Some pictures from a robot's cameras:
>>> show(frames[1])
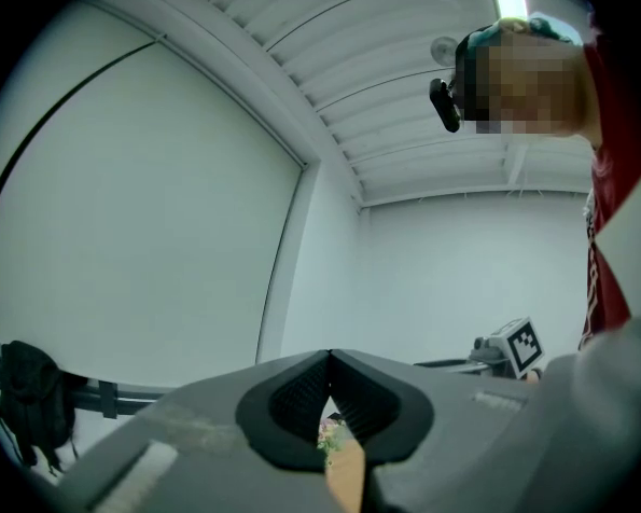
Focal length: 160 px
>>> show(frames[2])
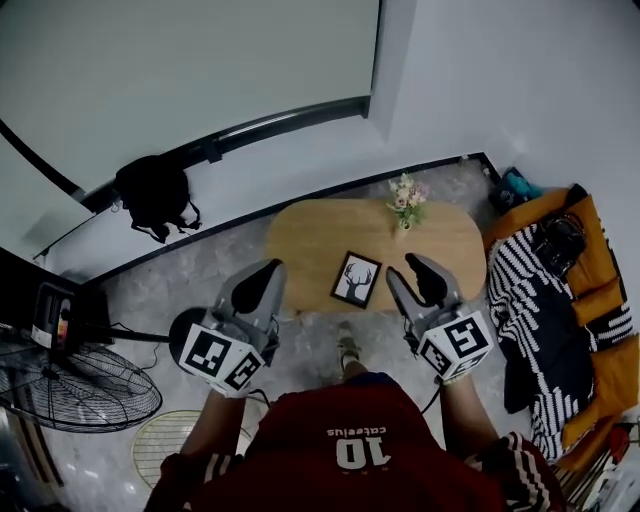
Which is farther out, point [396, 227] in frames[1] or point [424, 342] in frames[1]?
point [396, 227] in frames[1]
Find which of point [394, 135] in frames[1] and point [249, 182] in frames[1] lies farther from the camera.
point [394, 135] in frames[1]
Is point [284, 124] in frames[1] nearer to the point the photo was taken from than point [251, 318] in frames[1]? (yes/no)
no
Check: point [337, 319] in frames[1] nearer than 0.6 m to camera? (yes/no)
no
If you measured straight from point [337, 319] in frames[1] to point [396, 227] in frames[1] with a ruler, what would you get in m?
approx. 1.29 m
